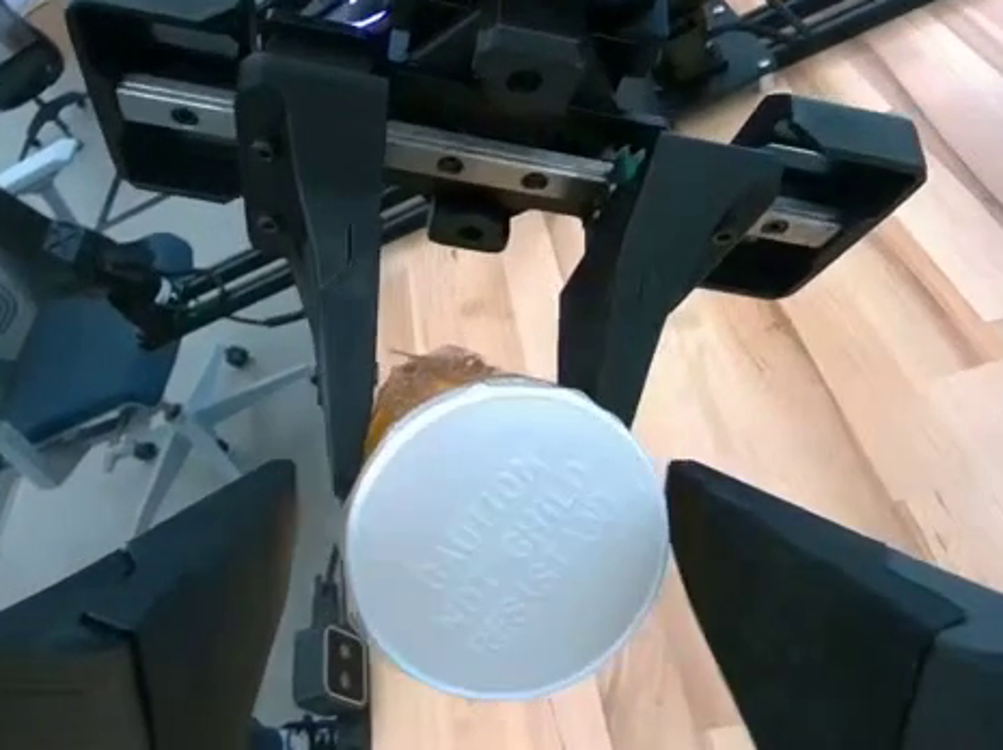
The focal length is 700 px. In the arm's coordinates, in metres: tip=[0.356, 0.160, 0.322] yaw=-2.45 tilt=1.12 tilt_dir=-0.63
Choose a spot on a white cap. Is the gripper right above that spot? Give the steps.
White cap: pixel (507, 539)
Going straight down, the gripper lands at: (489, 484)
Offset right in the image ≈ 0.003 m
Offset up in the image ≈ -0.012 m
Image right, in the arm's axes = (cos(yaw), sin(yaw)) = (cos(-2.45), sin(-2.45)) = (-0.770, -0.638)
Image up, in the arm's axes = (-sin(yaw), cos(yaw)) = (0.638, -0.770)
Move = offset right · image right + offset up · image up = 0.003 · (-0.770, -0.638) + (-0.012) · (0.638, -0.770) = (-0.010, 0.007) m
New position = tip + move = (0.356, 0.160) + (-0.010, 0.007) = (0.346, 0.167) m
Distance to move = √((-0.010)² + 0.007²) = 0.012 m
Lined up (within 0.02 m)? 0.012 < 0.02, so yes
